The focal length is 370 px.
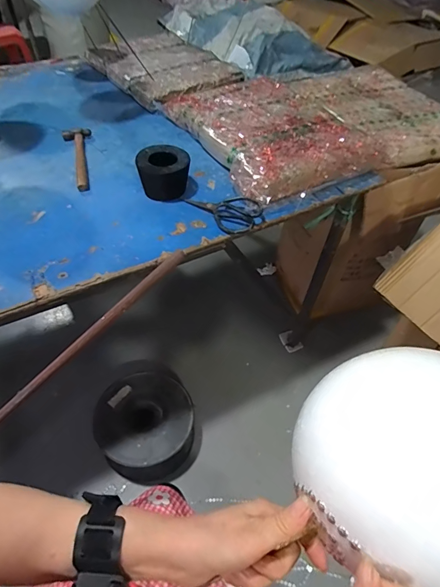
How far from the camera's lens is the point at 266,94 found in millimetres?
1154

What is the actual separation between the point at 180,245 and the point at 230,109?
0.523 meters

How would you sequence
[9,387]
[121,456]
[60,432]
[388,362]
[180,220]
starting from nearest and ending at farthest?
[388,362], [180,220], [121,456], [60,432], [9,387]

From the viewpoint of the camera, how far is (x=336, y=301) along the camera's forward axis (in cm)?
141.3

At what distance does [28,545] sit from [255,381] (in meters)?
1.100

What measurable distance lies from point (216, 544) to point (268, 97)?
1.172 m

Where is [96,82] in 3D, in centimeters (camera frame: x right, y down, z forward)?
(-46.8, -79.4, 142.2)

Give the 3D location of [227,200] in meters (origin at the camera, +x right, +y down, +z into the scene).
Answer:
(0.017, -0.209, 0.849)

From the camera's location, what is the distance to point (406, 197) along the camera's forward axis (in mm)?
1113

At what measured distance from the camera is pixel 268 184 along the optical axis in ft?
2.732

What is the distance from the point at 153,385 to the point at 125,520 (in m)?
0.899

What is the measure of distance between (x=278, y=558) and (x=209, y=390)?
1.038 meters

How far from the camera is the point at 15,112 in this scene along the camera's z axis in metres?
1.253

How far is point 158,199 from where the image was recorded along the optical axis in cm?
87.7

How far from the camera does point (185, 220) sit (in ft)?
2.680

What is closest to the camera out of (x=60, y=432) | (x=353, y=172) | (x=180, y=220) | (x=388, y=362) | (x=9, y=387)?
(x=388, y=362)

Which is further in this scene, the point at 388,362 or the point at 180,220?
the point at 180,220

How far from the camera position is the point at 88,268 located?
0.701 metres

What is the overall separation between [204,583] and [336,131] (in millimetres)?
991

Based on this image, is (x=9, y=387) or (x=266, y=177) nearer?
(x=266, y=177)

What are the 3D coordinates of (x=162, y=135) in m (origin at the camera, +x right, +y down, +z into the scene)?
(-0.169, -0.459, 1.103)

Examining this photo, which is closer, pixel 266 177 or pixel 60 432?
pixel 266 177

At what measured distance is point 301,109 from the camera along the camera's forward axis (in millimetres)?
1081
